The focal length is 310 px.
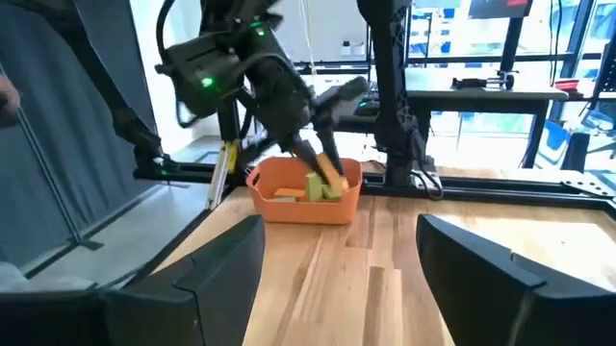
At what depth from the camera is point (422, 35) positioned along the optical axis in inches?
124.48

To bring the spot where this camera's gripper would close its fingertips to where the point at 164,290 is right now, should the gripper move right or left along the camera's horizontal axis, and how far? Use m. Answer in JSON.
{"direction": "left", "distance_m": 0.039}

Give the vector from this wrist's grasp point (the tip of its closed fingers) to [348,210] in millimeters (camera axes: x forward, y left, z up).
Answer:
(431, -50, -46)

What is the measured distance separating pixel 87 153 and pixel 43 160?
26.8 cm

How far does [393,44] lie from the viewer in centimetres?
50.6

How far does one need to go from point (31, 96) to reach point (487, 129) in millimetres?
3592

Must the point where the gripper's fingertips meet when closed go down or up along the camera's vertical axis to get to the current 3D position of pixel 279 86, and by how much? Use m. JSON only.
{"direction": "up", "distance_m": 0.113}

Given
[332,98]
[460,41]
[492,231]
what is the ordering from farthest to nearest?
[460,41] > [492,231] > [332,98]

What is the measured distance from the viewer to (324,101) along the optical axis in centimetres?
36.0

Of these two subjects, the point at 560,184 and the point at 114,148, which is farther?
the point at 114,148

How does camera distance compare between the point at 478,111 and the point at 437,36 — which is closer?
the point at 478,111

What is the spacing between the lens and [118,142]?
226.3 centimetres

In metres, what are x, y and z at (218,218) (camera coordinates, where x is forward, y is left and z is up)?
(0.589, 0.181, -0.085)

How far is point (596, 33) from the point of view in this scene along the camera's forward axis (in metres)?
2.877

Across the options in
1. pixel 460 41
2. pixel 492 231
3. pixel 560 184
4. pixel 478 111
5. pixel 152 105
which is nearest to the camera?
pixel 492 231

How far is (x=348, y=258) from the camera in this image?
0.474m

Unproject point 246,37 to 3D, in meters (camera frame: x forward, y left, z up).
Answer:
(0.334, 0.072, 0.147)

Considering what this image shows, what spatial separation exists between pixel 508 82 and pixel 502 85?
0.094 ft

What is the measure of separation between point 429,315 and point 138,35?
9.085 ft

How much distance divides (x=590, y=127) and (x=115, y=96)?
3283mm

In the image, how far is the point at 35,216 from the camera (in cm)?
176.8

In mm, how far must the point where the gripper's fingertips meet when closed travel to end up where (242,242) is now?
40

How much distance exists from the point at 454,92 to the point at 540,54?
9.858 ft

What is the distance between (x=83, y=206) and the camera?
6.684ft

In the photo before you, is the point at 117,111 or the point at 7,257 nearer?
the point at 117,111

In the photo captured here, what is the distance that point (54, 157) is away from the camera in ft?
6.052

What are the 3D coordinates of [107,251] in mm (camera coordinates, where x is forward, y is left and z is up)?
(1884, 1256, -472)
